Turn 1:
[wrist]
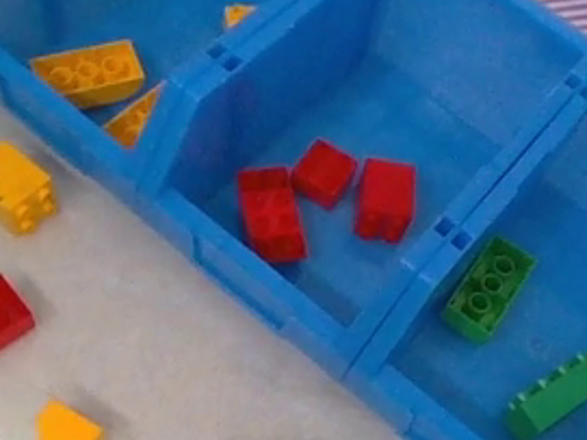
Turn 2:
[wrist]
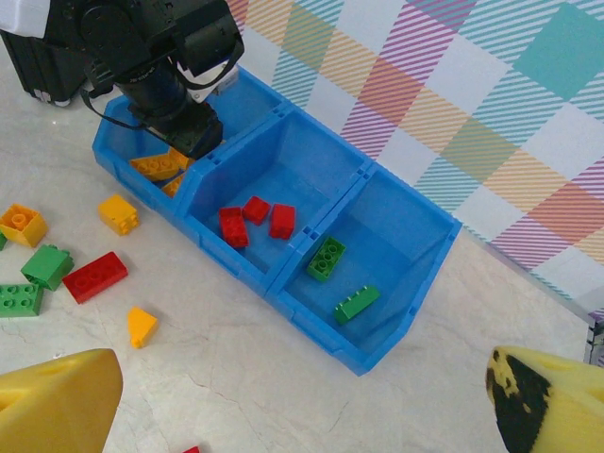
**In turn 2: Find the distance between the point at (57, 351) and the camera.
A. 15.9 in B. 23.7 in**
A

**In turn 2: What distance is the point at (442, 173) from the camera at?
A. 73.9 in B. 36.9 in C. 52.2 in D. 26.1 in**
D

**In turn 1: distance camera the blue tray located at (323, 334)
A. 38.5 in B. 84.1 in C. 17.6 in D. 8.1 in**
C

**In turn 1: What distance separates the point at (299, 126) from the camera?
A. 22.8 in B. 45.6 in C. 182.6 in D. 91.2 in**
A

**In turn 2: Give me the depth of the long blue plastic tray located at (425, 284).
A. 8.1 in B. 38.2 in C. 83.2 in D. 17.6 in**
D

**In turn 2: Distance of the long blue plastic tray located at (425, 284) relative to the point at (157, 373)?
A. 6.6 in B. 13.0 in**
B

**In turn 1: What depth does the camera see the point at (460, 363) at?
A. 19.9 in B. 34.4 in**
A

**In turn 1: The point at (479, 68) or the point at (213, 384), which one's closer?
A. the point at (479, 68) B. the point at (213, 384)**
B

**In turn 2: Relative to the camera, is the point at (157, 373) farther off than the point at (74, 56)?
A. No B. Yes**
A

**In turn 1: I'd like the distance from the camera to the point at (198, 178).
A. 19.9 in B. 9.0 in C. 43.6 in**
A

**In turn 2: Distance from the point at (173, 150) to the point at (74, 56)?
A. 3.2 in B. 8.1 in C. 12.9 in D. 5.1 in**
B

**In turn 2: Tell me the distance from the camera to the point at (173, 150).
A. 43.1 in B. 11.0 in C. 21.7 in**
C

